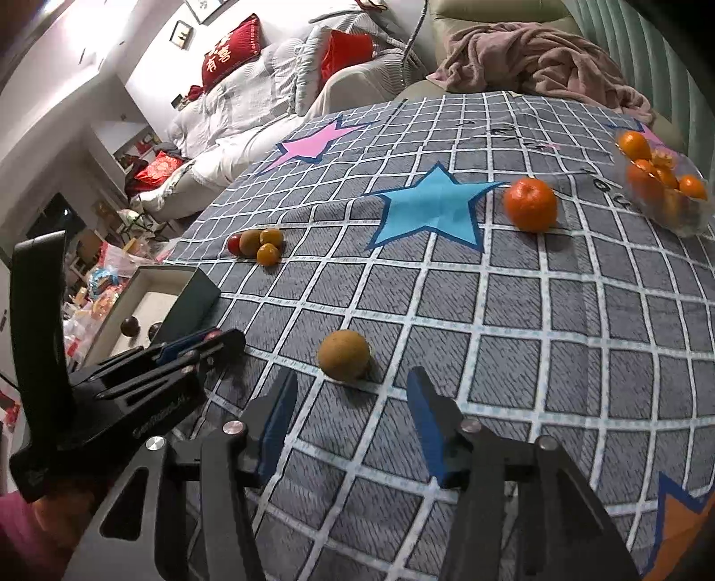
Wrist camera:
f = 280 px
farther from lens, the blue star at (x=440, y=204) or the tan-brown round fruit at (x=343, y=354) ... blue star
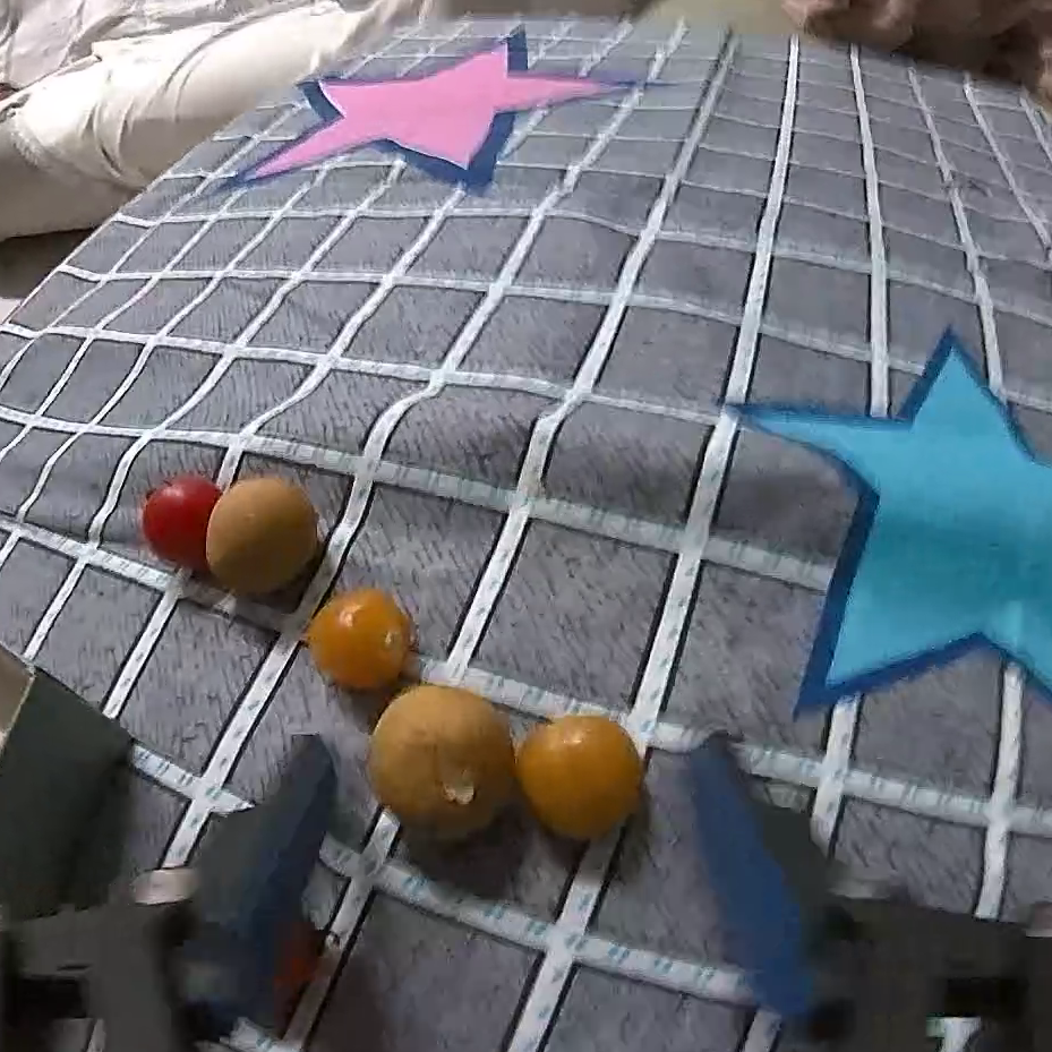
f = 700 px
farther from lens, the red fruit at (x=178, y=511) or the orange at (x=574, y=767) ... red fruit
